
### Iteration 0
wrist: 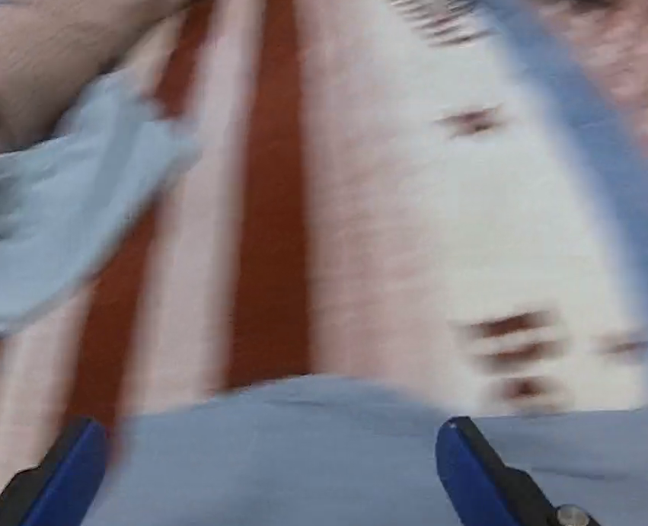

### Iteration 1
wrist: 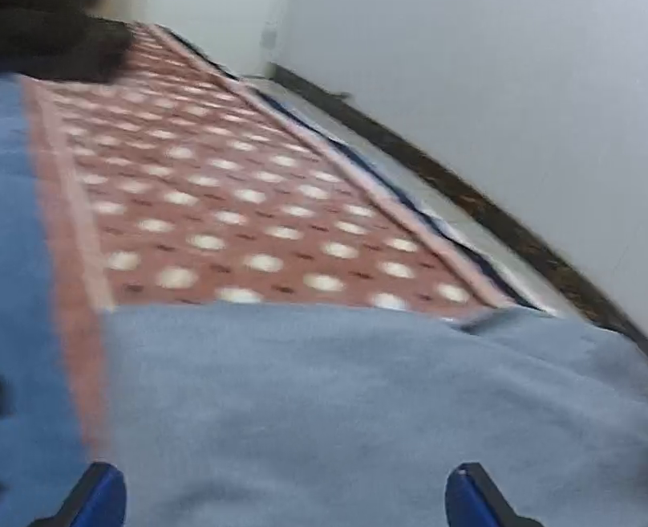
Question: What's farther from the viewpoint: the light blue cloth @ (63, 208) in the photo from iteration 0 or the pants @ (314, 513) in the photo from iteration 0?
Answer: Looking at the light blue cloth @ (63, 208) in the photo from iteration 0 and the pants @ (314, 513) in the photo from iteration 0, the one further back is the light blue cloth.

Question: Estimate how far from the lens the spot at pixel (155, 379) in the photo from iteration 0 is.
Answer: Measured from the camera, the spot at pixel (155, 379) in the photo from iteration 0 is 30.2 centimetres away.

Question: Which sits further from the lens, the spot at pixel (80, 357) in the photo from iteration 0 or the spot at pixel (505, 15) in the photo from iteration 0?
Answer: Of the spot at pixel (505, 15) in the photo from iteration 0 and the spot at pixel (80, 357) in the photo from iteration 0, the one farther from the camera is the spot at pixel (505, 15) in the photo from iteration 0.

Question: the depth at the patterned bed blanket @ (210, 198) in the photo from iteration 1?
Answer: The distance between the lens and the patterned bed blanket @ (210, 198) in the photo from iteration 1 is 38.5 centimetres.

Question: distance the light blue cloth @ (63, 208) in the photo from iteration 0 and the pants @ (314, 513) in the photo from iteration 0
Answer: The estimated distance from the pants @ (314, 513) in the photo from iteration 0 to the light blue cloth @ (63, 208) in the photo from iteration 0 is 36.0 centimetres.

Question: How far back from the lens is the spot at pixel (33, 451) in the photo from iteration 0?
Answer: The range from the camera to the spot at pixel (33, 451) in the photo from iteration 0 is 28.1 centimetres.

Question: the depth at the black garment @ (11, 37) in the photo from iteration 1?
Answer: The camera is separated from the black garment @ (11, 37) in the photo from iteration 1 by 57.3 centimetres.

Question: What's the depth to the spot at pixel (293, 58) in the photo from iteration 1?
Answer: The camera sees the spot at pixel (293, 58) in the photo from iteration 1 at a depth of 253.6 centimetres.

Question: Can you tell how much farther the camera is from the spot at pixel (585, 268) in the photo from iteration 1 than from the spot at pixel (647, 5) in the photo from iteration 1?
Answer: The depth of the spot at pixel (585, 268) in the photo from iteration 1 minus the depth of the spot at pixel (647, 5) in the photo from iteration 1 comes out to 37.8 centimetres.

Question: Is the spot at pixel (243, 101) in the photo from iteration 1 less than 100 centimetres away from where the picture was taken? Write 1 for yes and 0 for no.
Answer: 1

